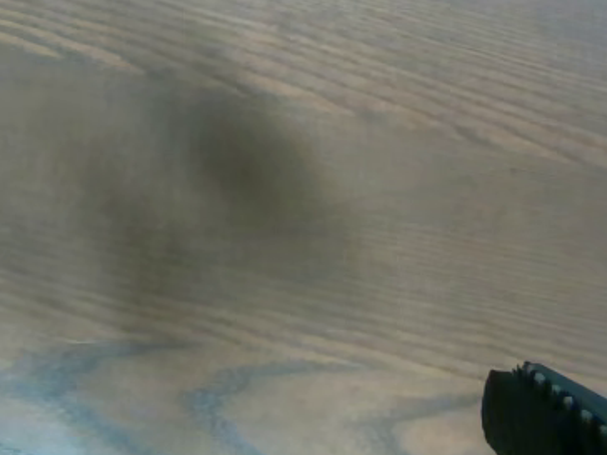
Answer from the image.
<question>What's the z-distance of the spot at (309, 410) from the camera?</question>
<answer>33.9 centimetres, roughly.</answer>
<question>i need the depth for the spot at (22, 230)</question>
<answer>Its depth is about 32.3 centimetres.</answer>
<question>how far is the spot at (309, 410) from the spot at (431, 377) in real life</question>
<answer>Around 8.5 centimetres, point to point.</answer>
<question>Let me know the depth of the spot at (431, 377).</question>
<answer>About 36.7 centimetres from the camera.</answer>
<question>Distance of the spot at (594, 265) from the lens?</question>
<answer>That's 42.8 centimetres.</answer>
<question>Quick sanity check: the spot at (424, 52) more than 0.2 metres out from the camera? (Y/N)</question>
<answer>Y</answer>
